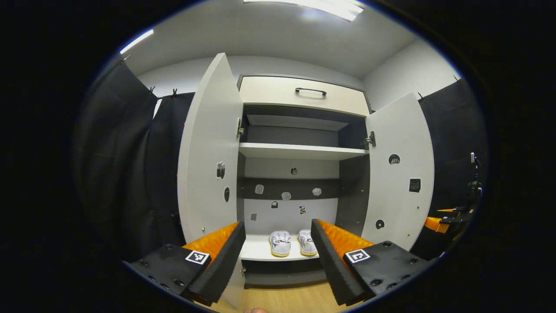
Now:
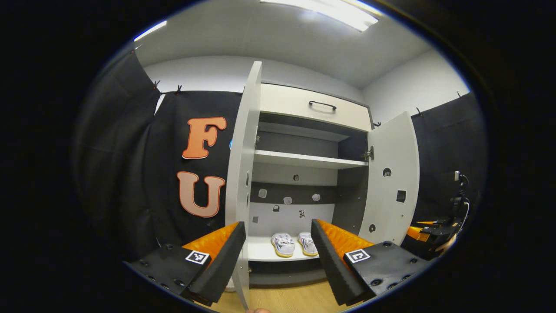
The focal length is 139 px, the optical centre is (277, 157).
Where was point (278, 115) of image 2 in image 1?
[264, 105]
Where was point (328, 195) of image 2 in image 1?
[330, 189]
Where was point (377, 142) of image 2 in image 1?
[378, 127]
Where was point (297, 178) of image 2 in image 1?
[295, 172]
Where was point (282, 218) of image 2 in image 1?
[282, 215]
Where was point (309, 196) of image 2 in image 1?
[309, 191]
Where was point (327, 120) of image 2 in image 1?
[317, 106]
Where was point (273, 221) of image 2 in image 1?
[272, 218]
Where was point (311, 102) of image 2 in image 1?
[297, 89]
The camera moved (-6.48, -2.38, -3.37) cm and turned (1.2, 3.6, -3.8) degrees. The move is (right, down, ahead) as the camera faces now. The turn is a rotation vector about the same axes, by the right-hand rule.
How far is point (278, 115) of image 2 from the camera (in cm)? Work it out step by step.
Match in image 1: (264, 105)
Lens distortion: too large to triangulate
Estimated depth ≈ 46.7 cm
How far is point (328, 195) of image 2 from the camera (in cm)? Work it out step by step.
Match in image 1: (330, 189)
Lens distortion: too large to triangulate
Estimated depth ≈ 72.9 cm
